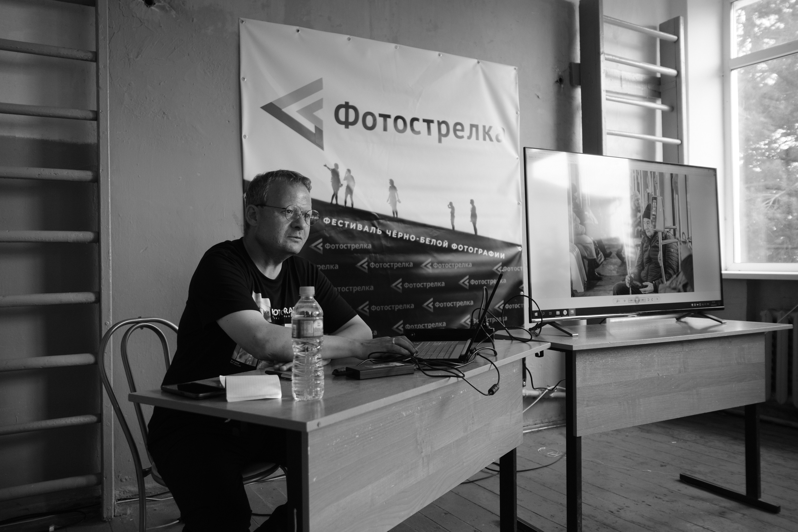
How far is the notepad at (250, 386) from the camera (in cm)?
120.9
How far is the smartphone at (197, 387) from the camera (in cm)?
126.4
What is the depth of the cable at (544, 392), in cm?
360.6
